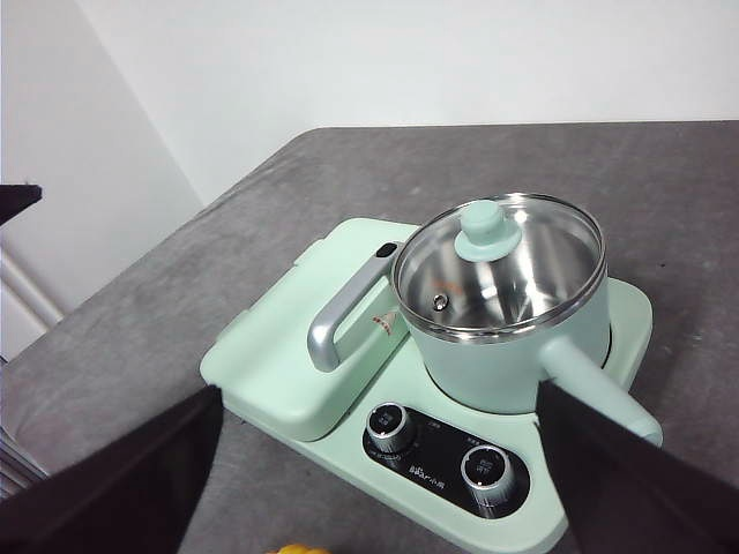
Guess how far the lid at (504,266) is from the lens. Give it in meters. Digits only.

0.366

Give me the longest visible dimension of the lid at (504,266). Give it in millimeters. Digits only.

150

